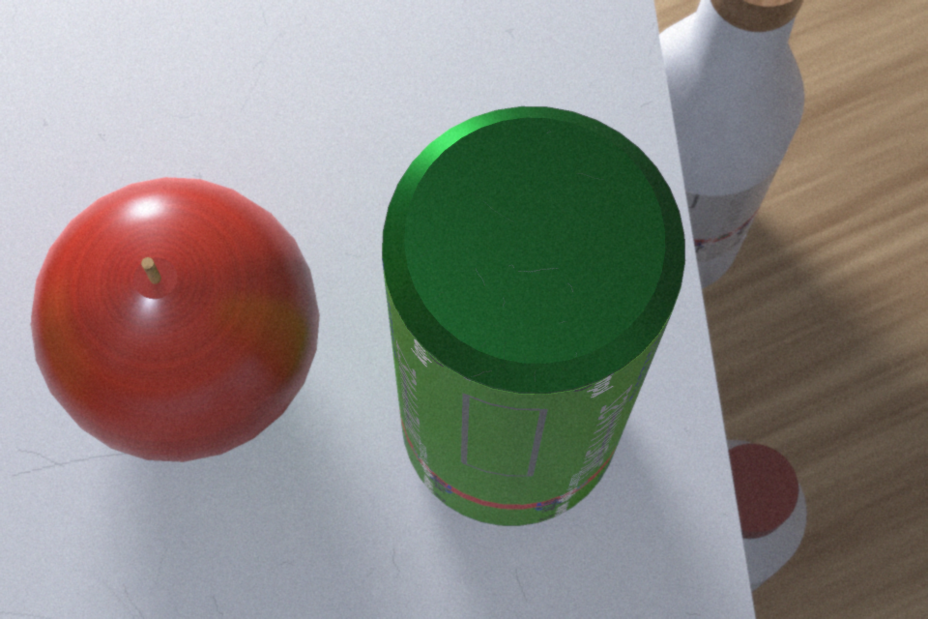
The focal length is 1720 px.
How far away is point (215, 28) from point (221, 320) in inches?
4.52

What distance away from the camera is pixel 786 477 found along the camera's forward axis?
57.2 cm

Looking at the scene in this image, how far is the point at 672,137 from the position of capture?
1.466ft

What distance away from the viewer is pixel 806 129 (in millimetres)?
749

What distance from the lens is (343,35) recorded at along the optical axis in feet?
1.492

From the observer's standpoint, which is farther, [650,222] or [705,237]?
[705,237]

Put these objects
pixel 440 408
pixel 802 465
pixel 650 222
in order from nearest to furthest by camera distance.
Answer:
pixel 650 222, pixel 440 408, pixel 802 465

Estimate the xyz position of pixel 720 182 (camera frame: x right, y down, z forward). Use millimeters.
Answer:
(90, -45, 604)

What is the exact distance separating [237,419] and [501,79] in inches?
4.93

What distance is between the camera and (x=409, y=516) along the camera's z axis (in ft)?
1.366

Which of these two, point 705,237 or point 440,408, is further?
point 705,237

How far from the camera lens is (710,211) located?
24.85 inches

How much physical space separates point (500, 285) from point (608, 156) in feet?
0.100

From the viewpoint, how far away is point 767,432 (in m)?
0.708

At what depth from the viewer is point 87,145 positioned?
0.445 meters

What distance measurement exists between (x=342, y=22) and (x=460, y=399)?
6.95 inches

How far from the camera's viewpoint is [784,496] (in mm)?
570

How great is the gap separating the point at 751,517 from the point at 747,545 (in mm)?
21

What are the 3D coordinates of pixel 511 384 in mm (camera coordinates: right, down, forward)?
(8, 13, 291)

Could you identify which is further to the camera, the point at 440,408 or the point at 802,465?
the point at 802,465

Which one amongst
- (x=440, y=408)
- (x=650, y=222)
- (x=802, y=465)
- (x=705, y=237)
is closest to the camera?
(x=650, y=222)

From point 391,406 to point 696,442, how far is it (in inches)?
2.98

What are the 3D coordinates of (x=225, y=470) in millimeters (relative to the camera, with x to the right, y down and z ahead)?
(-58, 39, 420)
